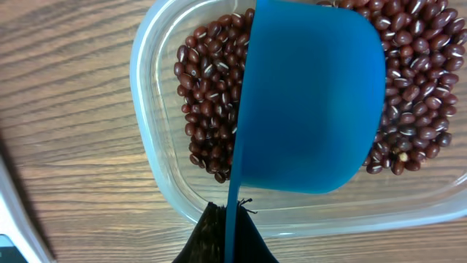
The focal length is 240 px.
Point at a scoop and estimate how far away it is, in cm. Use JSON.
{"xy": [314, 87], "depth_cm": 9.6}
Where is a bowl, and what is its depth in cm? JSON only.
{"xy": [383, 201], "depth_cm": 18.9}
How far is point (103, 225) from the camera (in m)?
0.21
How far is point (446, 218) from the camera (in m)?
0.19
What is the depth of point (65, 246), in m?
0.22
